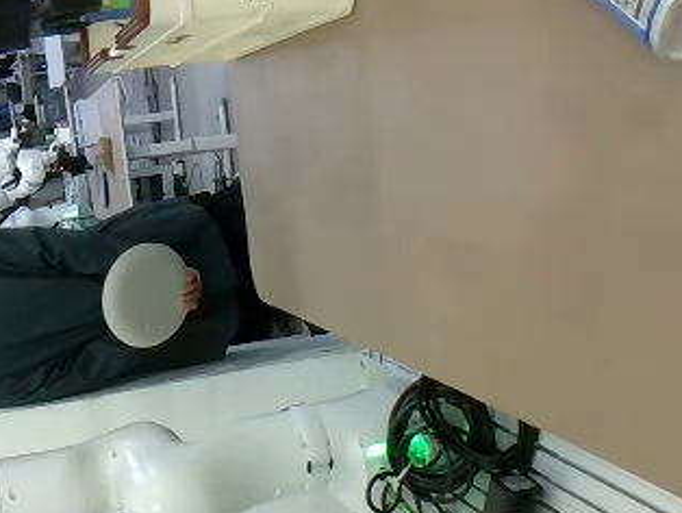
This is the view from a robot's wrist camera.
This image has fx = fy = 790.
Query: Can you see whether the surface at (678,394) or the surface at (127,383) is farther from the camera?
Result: the surface at (127,383)
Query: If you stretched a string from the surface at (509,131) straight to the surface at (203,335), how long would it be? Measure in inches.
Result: 55.7 inches
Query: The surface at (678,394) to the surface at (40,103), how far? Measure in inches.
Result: 202.3 inches
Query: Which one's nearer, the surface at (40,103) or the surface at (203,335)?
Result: the surface at (203,335)
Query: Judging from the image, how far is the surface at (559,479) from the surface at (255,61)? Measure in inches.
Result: 24.4 inches
